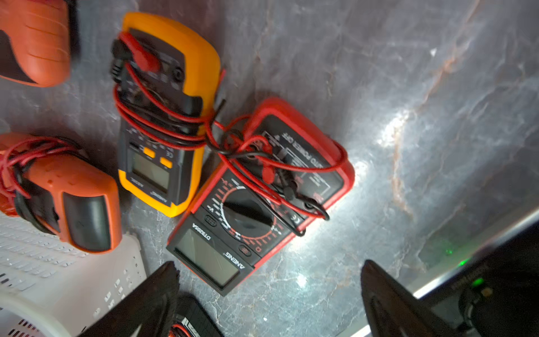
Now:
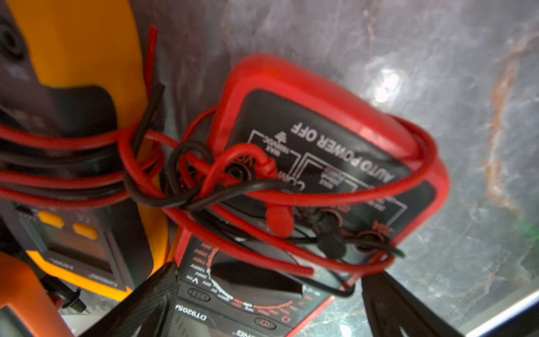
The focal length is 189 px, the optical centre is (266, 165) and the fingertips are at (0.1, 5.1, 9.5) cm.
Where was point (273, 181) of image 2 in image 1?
[269, 154]
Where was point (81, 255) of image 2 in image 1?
[149, 179]
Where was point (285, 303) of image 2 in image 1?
[260, 236]
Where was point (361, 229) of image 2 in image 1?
[308, 195]
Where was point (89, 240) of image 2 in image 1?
[164, 168]
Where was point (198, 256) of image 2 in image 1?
[218, 193]
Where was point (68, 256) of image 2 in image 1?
[142, 178]
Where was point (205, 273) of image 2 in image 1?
[218, 206]
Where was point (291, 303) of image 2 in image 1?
[264, 237]
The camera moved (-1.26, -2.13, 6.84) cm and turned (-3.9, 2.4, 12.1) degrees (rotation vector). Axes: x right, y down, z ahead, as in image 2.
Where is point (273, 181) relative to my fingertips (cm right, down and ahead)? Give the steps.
Match in image 1: (269, 154)
Lens distortion: small, but non-square pixels can throw off triangulation
Estimated depth ≈ 6.2 cm
Right of the camera = (x - centre x) · depth / focal length = (273 - 266) · 6.2 / 189 = 0.2 cm
Down from the camera = (y - centre y) · depth / focal length = (181 - 165) · 6.2 / 189 = 0.5 cm
From the fingertips = (right, down, depth) - fingertips = (0.2, 0.5, 6.2) - (0.1, 5.1, 9.5) = (0.1, -4.6, -3.3) cm
Between the fingers? no
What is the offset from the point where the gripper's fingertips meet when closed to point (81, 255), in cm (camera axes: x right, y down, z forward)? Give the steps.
Match in image 1: (149, 179)
Lens distortion: small
With the camera's turn undone = (149, 179) rotated by (3.9, -2.4, -12.1) degrees = (143, 192)
Parallax in y = 192 - 255 = -63 px
Pixels from centre = 192 - 165 = 27 px
Depth = (focal length · move down - pixels from centre · move ahead) / parallax = (189 · (-2.13) - 27 · 6.84) / (-63) = (-402.57 - 184.68) / (-63) = -587.25 / (-63) = 9.3 cm
Right of the camera ≈ -9.2 cm
Down from the camera ≈ 4.2 cm
From the fingertips = (right, down, depth) - fingertips = (-9.2, 4.2, 9.3) - (0.1, 5.1, 9.5) = (-9.3, -0.9, -0.2) cm
Between the fingers? no
